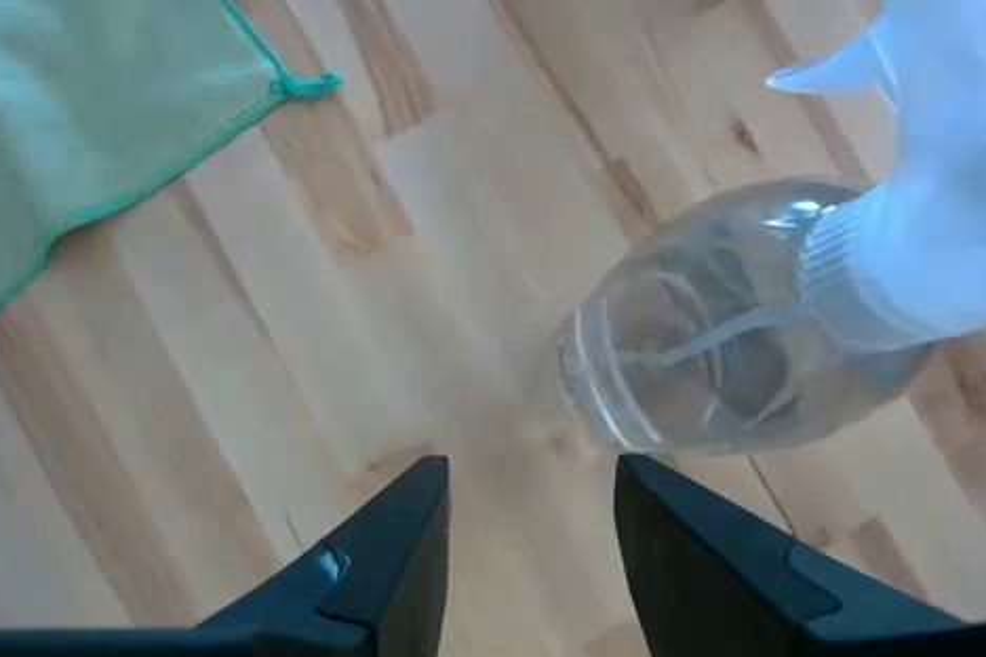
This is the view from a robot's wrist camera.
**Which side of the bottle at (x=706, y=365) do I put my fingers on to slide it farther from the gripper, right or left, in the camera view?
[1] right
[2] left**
2

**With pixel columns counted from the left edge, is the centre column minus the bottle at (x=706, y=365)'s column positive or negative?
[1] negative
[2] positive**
1

